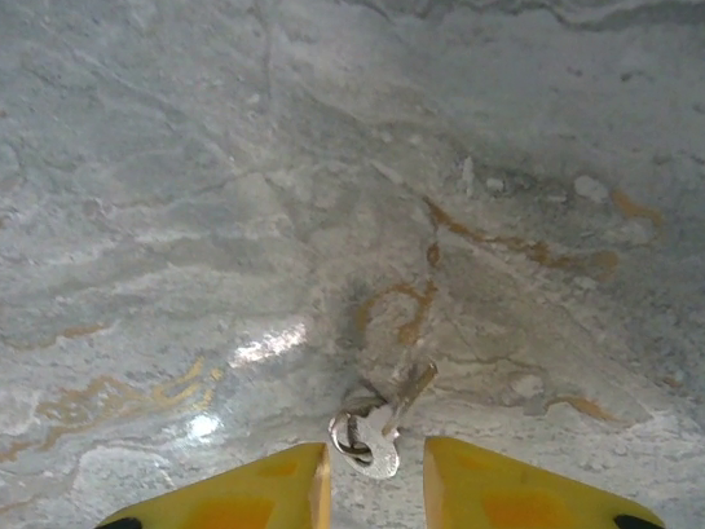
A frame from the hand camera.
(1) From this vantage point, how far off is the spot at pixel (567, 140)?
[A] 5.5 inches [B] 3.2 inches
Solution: B
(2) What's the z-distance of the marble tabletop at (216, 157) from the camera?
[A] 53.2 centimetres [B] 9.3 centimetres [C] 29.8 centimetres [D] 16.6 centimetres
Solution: B
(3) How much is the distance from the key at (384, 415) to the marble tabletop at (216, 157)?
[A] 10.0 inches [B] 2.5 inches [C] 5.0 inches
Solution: B
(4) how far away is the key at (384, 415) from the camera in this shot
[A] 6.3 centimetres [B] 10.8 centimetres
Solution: B
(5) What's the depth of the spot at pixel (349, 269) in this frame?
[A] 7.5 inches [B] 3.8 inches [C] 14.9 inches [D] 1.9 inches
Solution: B
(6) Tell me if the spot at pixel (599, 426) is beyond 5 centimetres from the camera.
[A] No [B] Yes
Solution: B
